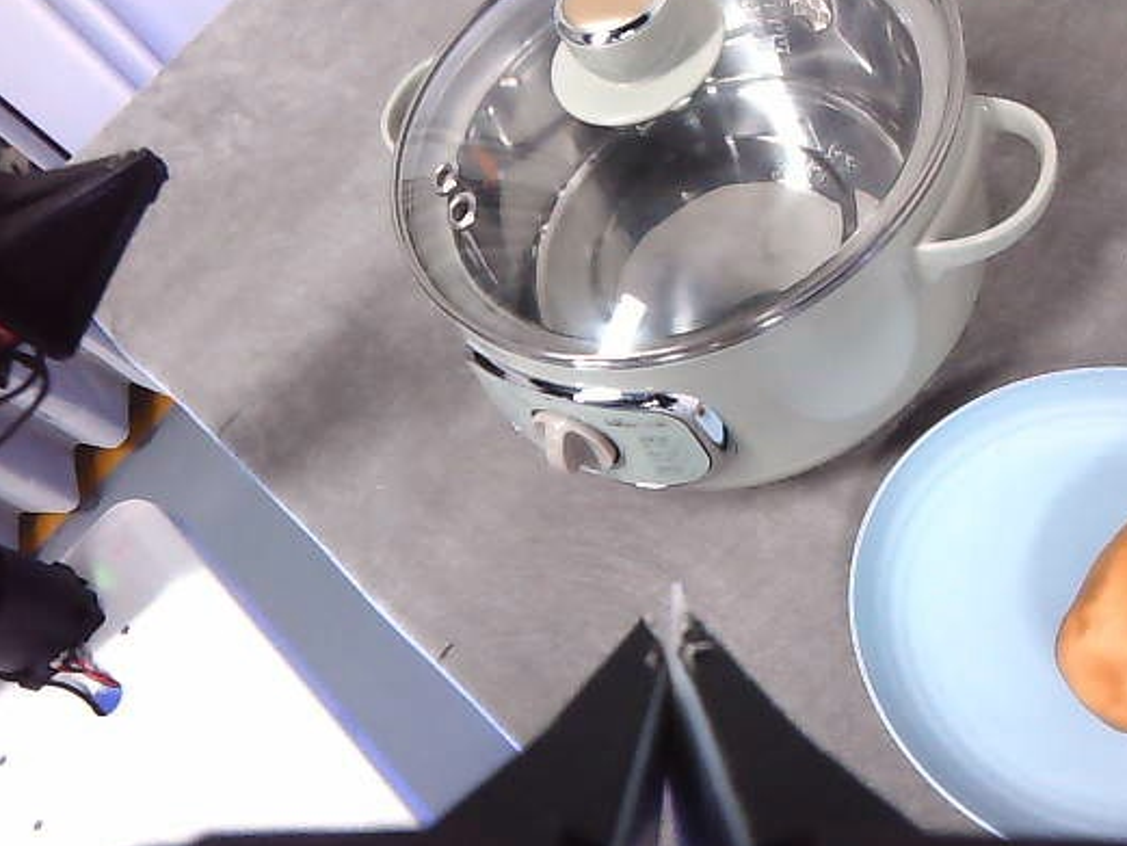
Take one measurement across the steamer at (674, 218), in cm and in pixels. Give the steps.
Physical size ≈ 23.5 cm
Edges: (471, 361), (960, 19)
Size in the image = √((960 − 471)² + (361 − 19)²) = 597 px
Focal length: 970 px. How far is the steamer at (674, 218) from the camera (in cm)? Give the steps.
Distance = focal length × physical size ÷ size in the image = 970 × 23.5 ÷ 597 = 38.2 cm
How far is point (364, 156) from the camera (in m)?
0.650
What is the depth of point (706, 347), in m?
0.347
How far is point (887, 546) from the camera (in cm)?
41.8
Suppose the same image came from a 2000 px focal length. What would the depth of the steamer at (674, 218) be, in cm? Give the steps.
Distance = focal length × physical size ÷ size in the image = 2000 × 23.5 ÷ 597 = 78.7 cm
